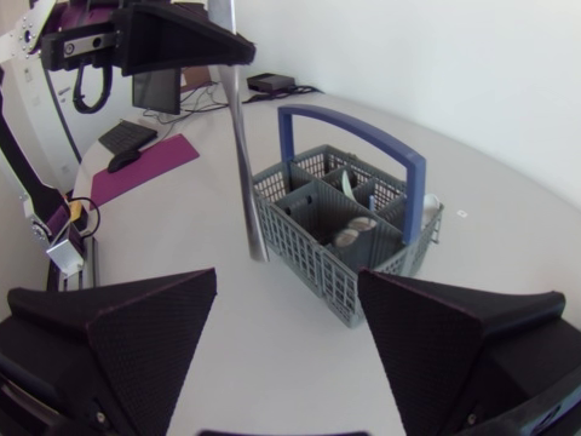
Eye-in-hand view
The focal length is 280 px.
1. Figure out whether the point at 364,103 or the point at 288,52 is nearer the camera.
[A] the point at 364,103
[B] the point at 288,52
[A]
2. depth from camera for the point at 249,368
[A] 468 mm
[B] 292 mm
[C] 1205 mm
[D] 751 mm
[B]
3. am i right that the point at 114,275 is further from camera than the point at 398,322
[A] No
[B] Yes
[B]
